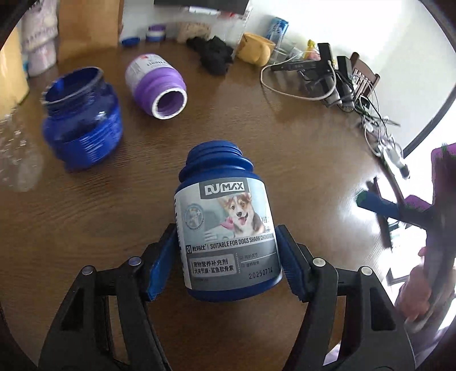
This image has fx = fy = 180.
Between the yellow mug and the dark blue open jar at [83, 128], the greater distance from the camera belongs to the yellow mug.
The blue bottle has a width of 5.4 cm.
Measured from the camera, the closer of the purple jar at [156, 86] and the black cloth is the purple jar.
